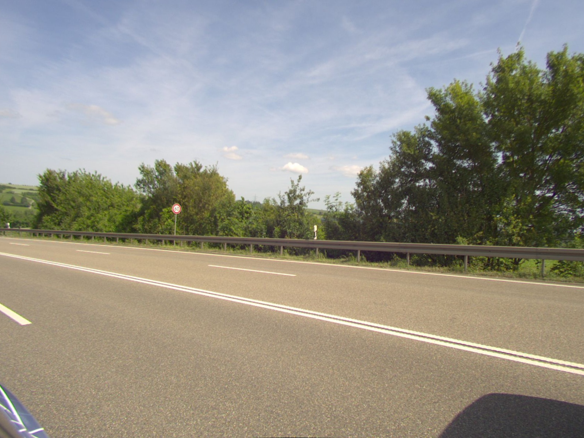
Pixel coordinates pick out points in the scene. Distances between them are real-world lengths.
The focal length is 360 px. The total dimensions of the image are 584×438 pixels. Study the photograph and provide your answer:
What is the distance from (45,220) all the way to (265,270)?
125ft

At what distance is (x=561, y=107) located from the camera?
158 cm

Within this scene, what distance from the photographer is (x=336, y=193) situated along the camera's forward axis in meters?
16.9

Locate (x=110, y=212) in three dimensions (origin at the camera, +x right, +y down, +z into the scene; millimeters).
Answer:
(-16627, -587, 33499)

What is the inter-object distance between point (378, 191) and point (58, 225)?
1486 inches

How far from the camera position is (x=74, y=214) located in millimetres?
36551

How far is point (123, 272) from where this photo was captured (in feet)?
37.9

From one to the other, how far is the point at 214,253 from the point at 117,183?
26.6 meters

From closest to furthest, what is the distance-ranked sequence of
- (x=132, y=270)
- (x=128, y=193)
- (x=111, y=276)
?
(x=111, y=276), (x=132, y=270), (x=128, y=193)

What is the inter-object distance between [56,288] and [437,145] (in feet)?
45.1

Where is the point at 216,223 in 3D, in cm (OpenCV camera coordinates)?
(-486, 28, 2360)

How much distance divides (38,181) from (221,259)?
113 feet

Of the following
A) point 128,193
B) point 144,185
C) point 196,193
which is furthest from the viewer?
point 128,193

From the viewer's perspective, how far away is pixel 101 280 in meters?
9.80

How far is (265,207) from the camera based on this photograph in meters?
22.7

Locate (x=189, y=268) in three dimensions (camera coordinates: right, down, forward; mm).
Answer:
(-3474, 1647, 12389)

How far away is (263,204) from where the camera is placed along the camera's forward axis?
82.0 ft

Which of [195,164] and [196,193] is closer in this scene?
[196,193]

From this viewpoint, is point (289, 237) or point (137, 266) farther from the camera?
point (289, 237)

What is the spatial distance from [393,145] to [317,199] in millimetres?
6770

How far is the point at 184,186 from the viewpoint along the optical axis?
27.4 metres

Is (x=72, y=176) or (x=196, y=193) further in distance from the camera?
(x=72, y=176)

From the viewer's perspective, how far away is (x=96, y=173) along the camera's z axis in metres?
43.8
